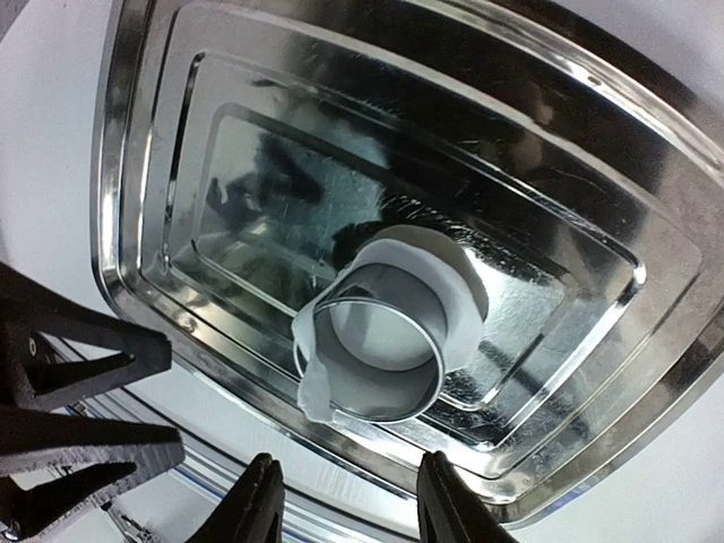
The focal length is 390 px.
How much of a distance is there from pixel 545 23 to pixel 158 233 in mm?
222

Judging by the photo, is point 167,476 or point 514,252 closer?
point 514,252

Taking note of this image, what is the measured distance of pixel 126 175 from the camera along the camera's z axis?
20.4cm

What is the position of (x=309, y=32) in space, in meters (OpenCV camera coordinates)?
(-0.018, -0.096, 0.135)

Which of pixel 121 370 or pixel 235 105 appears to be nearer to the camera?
pixel 121 370

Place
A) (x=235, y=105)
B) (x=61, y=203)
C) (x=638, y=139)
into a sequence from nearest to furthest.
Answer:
(x=638, y=139) → (x=235, y=105) → (x=61, y=203)

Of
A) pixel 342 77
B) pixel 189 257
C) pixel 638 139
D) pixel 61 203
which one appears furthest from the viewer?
pixel 61 203

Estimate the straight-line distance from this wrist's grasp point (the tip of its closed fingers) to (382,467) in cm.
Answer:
14.9

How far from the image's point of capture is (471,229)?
5.80 inches

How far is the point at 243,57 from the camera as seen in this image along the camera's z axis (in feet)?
0.49

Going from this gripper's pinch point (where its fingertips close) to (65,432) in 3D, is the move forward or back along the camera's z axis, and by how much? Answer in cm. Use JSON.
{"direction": "back", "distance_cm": 2.2}

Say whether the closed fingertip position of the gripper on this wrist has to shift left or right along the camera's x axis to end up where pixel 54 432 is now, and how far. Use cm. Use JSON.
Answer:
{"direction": "left", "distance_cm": 7.5}

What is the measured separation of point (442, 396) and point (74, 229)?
28.9 cm

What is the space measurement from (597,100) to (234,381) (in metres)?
0.25

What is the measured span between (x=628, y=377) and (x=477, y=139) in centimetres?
12.8

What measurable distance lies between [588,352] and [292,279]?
14.4cm

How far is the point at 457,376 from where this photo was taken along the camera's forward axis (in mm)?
179

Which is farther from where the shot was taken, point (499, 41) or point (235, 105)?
point (235, 105)

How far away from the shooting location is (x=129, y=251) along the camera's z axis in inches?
9.09

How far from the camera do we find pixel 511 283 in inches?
5.89

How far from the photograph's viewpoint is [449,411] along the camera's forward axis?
0.19 metres

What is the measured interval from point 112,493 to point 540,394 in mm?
179

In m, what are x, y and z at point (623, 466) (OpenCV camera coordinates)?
(0.154, 0.111, 0.166)

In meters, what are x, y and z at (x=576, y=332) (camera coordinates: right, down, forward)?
(0.096, 0.026, 0.148)

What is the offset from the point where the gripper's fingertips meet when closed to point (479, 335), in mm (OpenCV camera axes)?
(51, -24, 65)

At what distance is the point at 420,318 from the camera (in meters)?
0.14

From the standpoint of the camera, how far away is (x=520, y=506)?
0.20 m
